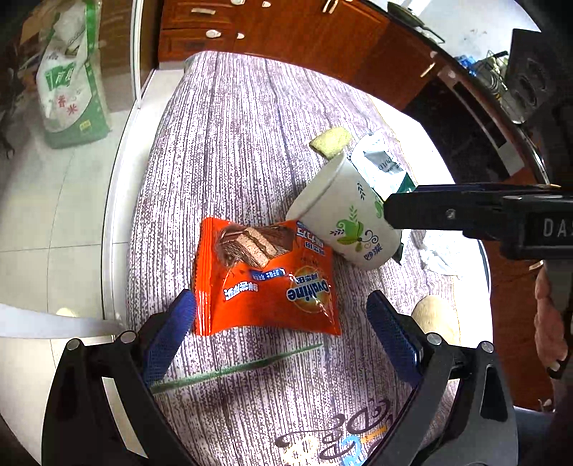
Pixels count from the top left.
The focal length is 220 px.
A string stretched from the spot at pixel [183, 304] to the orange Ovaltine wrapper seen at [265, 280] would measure 5 centimetres.
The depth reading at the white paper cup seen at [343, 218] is 15 centimetres.
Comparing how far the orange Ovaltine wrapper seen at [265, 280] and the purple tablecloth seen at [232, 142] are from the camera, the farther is the purple tablecloth.
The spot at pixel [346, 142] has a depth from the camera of 26 centimetres.
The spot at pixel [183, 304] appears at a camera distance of 10 centimetres.
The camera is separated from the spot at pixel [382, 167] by 22 centimetres.
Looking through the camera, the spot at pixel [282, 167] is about 22 centimetres away.
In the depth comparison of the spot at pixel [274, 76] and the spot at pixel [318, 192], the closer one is the spot at pixel [318, 192].
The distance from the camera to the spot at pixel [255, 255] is 13 centimetres.
